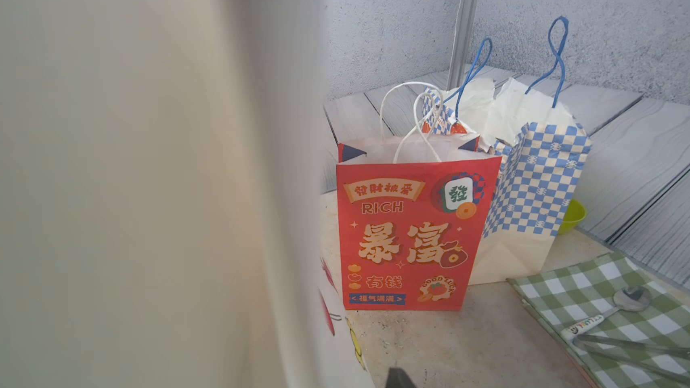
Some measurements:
The red bag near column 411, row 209, left of the hand or right of it?
(A) right
(B) left
(A) right
Determine if the end effector, advanced 50 centimeters along its pointing direction, would still be short of the red bag.
(A) Yes
(B) No
(B) No
